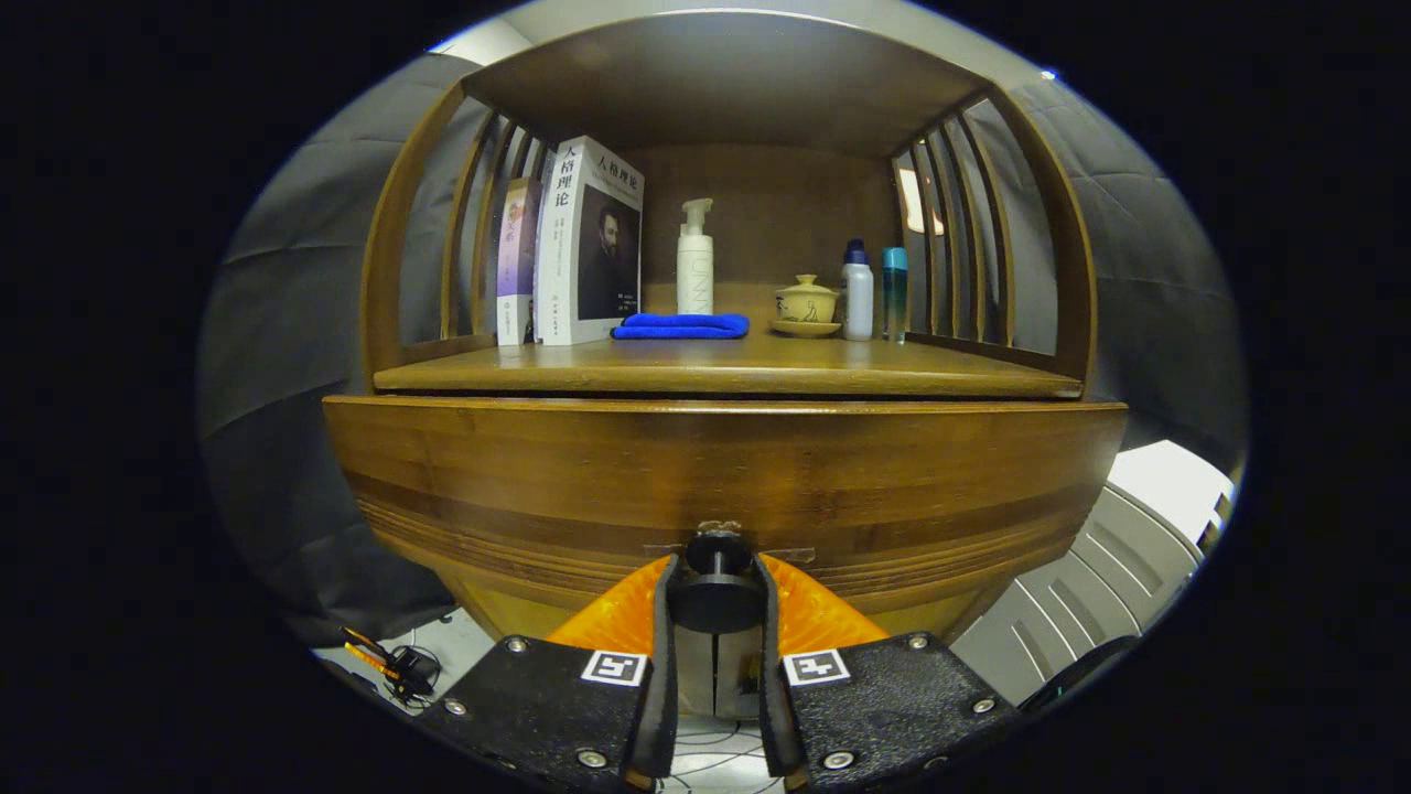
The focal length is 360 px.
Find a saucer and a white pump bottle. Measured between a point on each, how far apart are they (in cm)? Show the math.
Saucer: pixel (806, 331), depth ~ 38.0 cm
White pump bottle: pixel (696, 259), depth ~ 37.7 cm
Difference across the image ~ 15.6 cm
Depth difference = 38.0 - 37.7 = 0.3 cm
Total distance = sqrt(difference across the image**2 + depth difference**2) = sqrt(15.6**2 + 0.3**2) = 15.6 cm
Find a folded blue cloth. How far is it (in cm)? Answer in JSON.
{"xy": [681, 326], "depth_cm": 35.7}
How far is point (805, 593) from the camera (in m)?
0.10
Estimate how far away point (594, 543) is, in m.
0.16
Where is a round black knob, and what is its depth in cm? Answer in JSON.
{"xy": [718, 596], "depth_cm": 11.1}
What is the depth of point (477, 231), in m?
0.28
